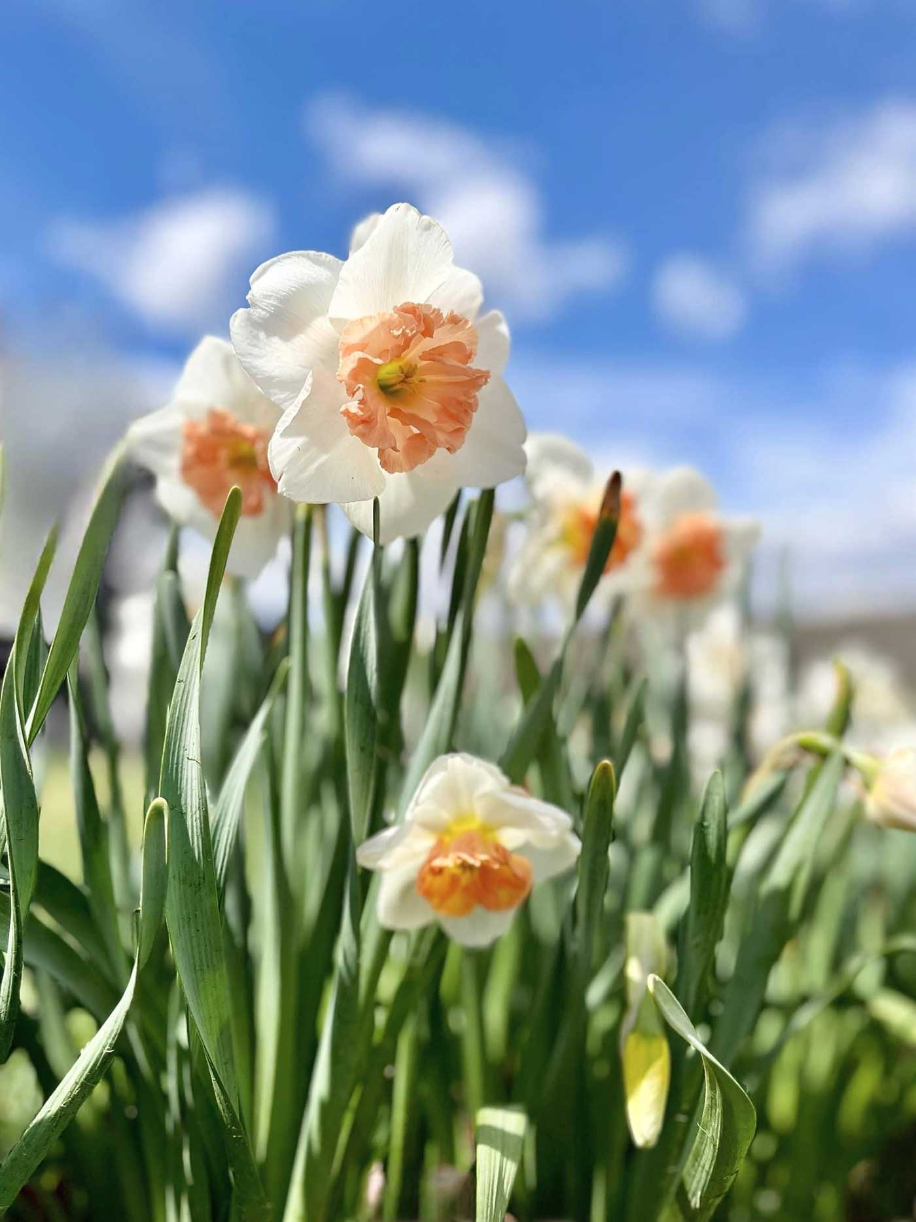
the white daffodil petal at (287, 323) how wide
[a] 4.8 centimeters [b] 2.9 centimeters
[b] 2.9 centimeters

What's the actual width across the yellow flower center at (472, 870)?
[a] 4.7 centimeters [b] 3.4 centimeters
[b] 3.4 centimeters

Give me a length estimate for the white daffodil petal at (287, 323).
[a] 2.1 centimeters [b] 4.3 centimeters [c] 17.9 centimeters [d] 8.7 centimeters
[b] 4.3 centimeters

